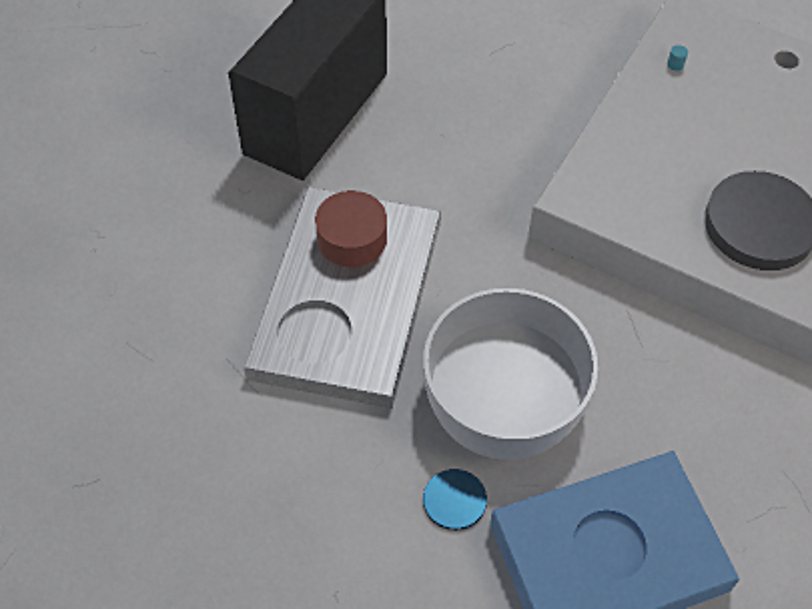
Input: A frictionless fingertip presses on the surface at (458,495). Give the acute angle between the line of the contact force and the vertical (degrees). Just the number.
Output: 0
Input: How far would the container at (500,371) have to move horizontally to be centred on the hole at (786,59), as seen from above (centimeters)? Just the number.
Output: 19.7
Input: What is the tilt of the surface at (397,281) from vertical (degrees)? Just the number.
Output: 90
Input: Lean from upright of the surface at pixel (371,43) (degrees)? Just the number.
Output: 0
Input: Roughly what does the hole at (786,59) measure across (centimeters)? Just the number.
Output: 1.1
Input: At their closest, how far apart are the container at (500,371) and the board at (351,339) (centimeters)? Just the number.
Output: 1.0
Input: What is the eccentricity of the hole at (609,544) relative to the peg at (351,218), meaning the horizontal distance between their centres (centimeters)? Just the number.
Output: 15.1
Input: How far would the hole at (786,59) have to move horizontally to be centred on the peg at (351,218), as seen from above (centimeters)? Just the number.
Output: 20.3
